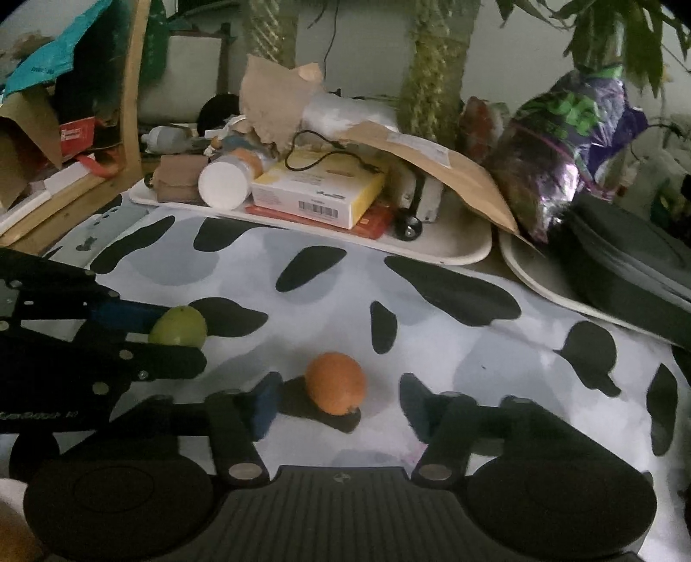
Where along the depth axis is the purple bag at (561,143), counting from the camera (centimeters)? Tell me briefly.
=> About 21.5 cm from the camera.
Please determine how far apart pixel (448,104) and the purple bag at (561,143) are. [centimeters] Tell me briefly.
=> Just about 14.6 cm.
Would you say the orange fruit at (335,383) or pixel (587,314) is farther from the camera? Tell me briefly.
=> The more distant is pixel (587,314).
